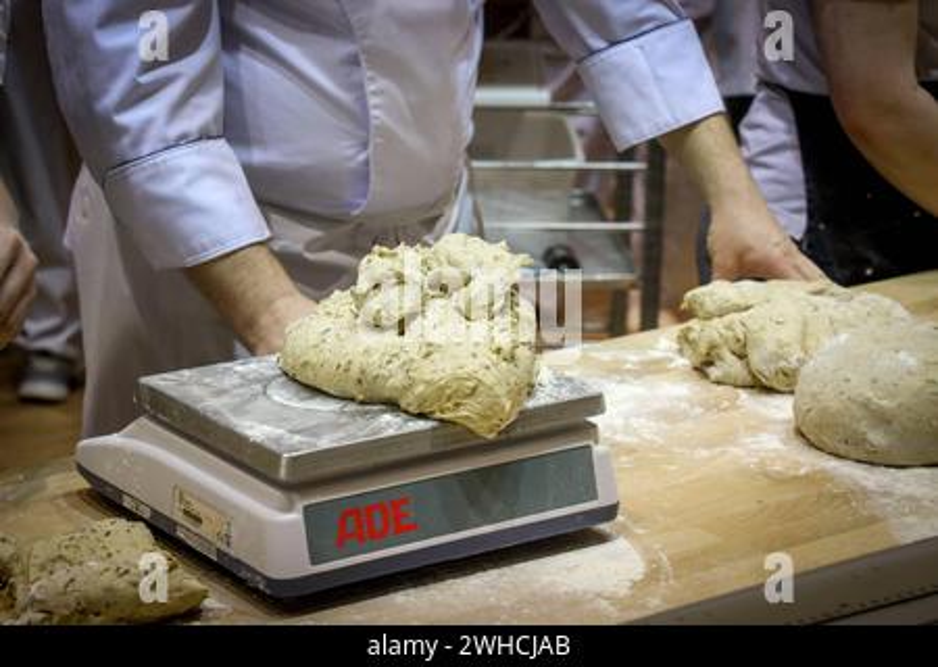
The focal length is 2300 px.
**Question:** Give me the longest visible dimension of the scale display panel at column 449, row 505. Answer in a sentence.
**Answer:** I'd say 0.24 metres.

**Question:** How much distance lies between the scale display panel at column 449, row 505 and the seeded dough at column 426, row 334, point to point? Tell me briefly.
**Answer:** About 0.18 metres, straight-line.

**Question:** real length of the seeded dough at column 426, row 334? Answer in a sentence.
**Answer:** That's around 0.21 metres.

